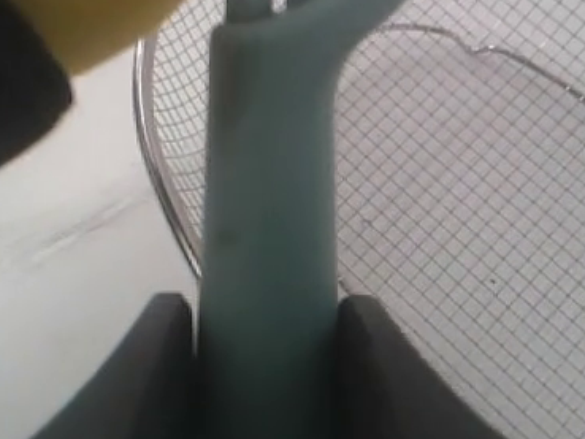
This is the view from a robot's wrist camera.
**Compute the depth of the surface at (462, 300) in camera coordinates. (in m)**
Roughly 0.30m from the viewpoint.

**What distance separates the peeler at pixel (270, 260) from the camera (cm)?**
10cm or so.

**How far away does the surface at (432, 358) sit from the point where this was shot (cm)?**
Close to 30cm.

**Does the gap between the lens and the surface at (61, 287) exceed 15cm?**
Yes.

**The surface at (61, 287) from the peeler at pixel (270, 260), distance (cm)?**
approx 22cm

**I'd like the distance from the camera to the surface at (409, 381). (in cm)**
I'd estimate 9cm.

